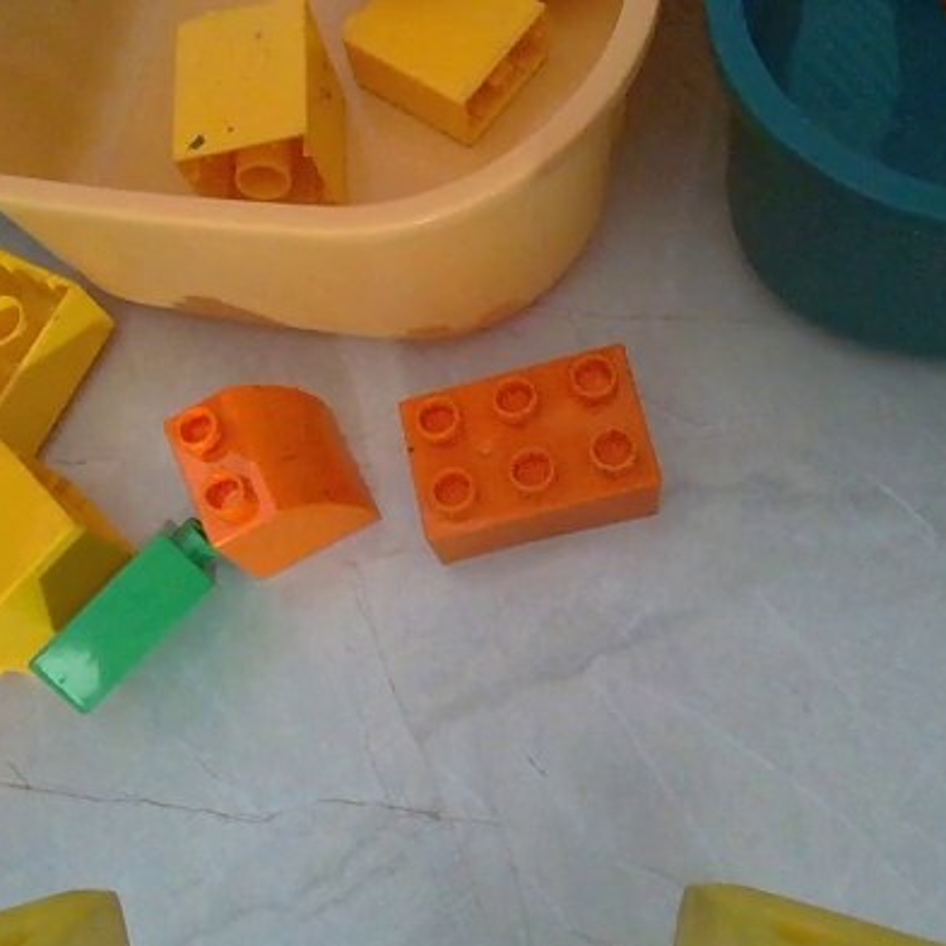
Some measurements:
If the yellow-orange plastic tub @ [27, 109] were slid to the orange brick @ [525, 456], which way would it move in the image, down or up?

Down.

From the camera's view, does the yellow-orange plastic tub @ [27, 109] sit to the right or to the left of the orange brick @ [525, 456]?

Left.

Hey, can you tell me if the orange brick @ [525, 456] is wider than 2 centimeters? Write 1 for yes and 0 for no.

1

